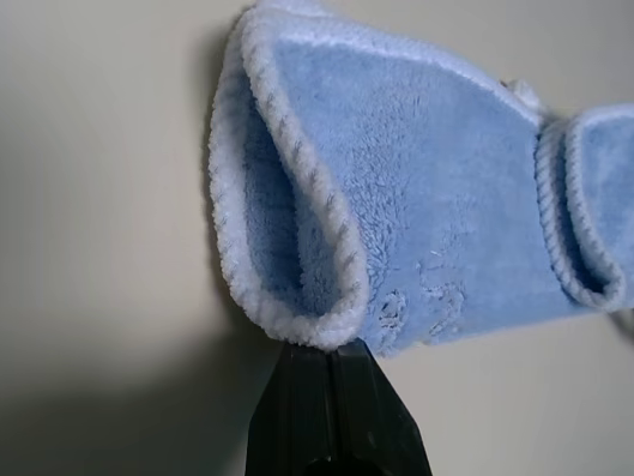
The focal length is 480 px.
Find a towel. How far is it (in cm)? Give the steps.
Location: (404, 200)
Endpoints: (434, 47), (434, 342)
Apparent size = 342 - 47 = 295 px
Physical size ≈ 10.2 cm
Distance = focal length · physical size / apparent size = 480 · 10.2 / 295 = 16.6 cm
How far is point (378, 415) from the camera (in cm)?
8.4
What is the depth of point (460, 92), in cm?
17.3
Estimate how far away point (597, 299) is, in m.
0.227
